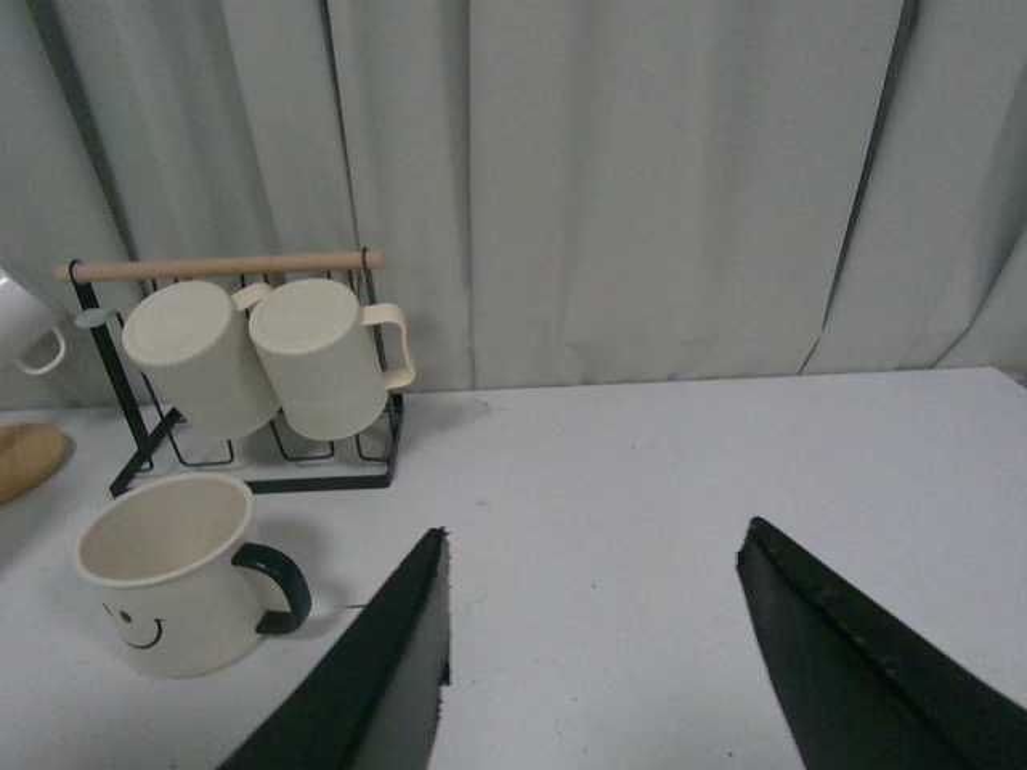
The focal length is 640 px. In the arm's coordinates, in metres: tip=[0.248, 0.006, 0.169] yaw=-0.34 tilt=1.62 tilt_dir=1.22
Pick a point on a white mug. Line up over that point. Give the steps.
White mug: at (186, 337)
Where the gripper would land: below the image
Error right in the image: about -0.226 m
Error up in the image: about 0.309 m
Image right, in the arm's axes = (cos(yaw), sin(yaw)) = (cos(-0.34), sin(-0.34)) = (0.943, -0.333)
Image up, in the arm's axes = (-sin(yaw), cos(yaw)) = (0.333, 0.943)
Move = error right * image right + error up * image up = -0.226 * (0.943, -0.333) + 0.309 * (0.333, 0.943) = (-0.110, 0.367) m
Goal = tip + move = (0.248, 0.006) + (-0.110, 0.367) = (0.138, 0.373) m
Length of the move = sqrt((-0.110)^2 + 0.367^2) = 0.383 m
Already lined up (within 0.02 m)? 0.383 >= 0.02, so no
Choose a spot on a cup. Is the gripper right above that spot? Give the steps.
Cup: at (201, 565)
Where the gripper would land: below the image
Error right in the image: about -0.174 m
Error up in the image: about 0.171 m
Image right, in the arm's axes = (cos(yaw), sin(yaw)) = (cos(-0.34), sin(-0.34)) = (0.943, -0.333)
Image up, in the arm's axes = (-sin(yaw), cos(yaw)) = (0.333, 0.943)
Move = error right * image right + error up * image up = -0.174 * (0.943, -0.333) + 0.171 * (0.333, 0.943) = (-0.107, 0.219) m
Goal = tip + move = (0.248, 0.006) + (-0.107, 0.219) = (0.141, 0.225) m
Length of the move = sqrt((-0.107)^2 + 0.219^2) = 0.244 m
Lined up (within 0.02 m)? 0.244 >= 0.02, so no
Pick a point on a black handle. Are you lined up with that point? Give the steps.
Black handle: at (259, 557)
Where the gripper would land: below the image
Error right in the image: about -0.151 m
Error up in the image: about 0.186 m
Image right, in the arm's axes = (cos(yaw), sin(yaw)) = (cos(-0.34), sin(-0.34)) = (0.943, -0.333)
Image up, in the arm's axes = (-sin(yaw), cos(yaw)) = (0.333, 0.943)
Move = error right * image right + error up * image up = -0.151 * (0.943, -0.333) + 0.186 * (0.333, 0.943) = (-0.080, 0.226) m
Goal = tip + move = (0.248, 0.006) + (-0.080, 0.226) = (0.168, 0.232) m
Length of the move = sqrt((-0.080)^2 + 0.226^2) = 0.240 m
Lined up (within 0.02 m)? 0.240 >= 0.02, so no
